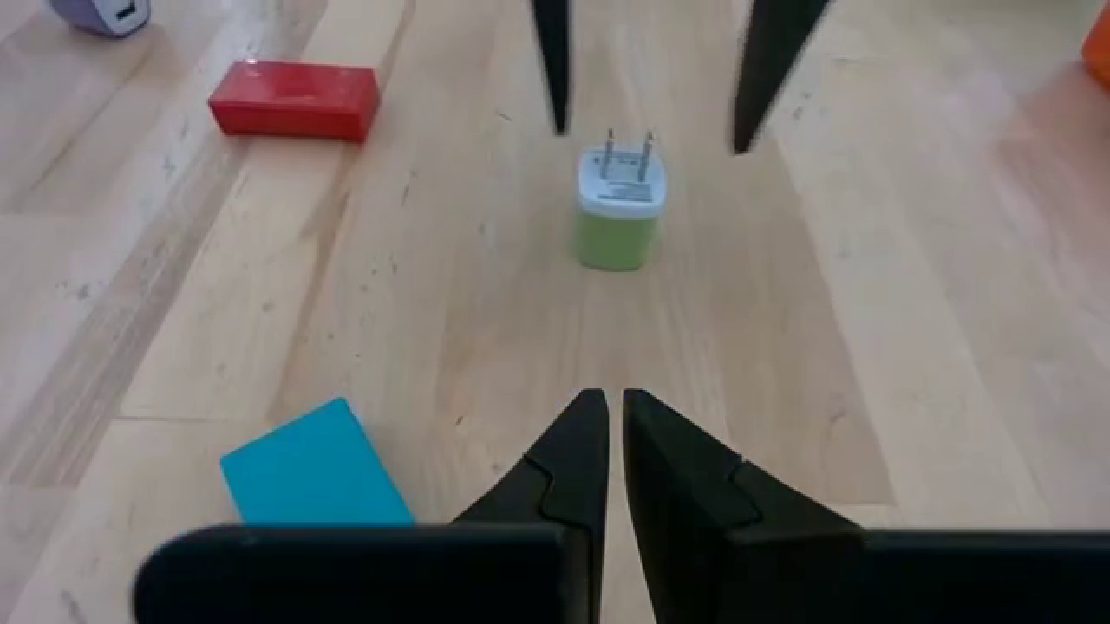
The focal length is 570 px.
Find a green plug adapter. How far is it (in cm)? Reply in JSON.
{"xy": [620, 207], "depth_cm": 18.9}
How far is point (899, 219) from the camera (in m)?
0.24
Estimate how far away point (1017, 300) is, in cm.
21.8
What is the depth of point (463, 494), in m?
0.16
